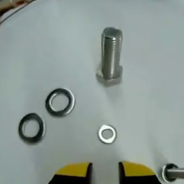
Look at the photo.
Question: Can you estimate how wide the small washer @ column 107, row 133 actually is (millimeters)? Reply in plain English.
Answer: Width-wise, the small washer @ column 107, row 133 comes in at 20 mm.

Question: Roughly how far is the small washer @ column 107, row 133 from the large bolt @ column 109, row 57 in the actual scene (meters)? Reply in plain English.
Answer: A string stretched from the small washer @ column 107, row 133 to the large bolt @ column 109, row 57 would measure 0.077 m.

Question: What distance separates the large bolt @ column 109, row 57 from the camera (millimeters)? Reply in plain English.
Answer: The large bolt @ column 109, row 57 lies at roughly 130 mm from the camera.

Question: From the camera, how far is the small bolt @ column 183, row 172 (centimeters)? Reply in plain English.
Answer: The small bolt @ column 183, row 172 sits 8.6 cm from the camera.

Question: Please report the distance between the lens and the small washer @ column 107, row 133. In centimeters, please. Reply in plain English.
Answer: From where the picture was taken, the small washer @ column 107, row 133 is about 14.1 cm away.

